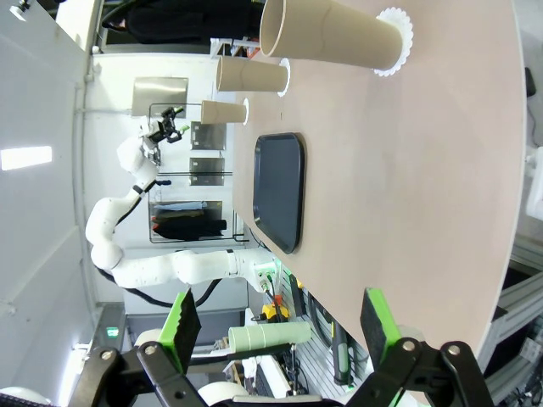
How far does point (440, 13) sit from point (475, 337) (millimeters)?

~335 millimetres

How far off is point (475, 337) from whoever took this picture (millimeters)?

~233 millimetres

how far away is point (510, 220) from point (251, 276)
[millimeters]

~1040 millimetres

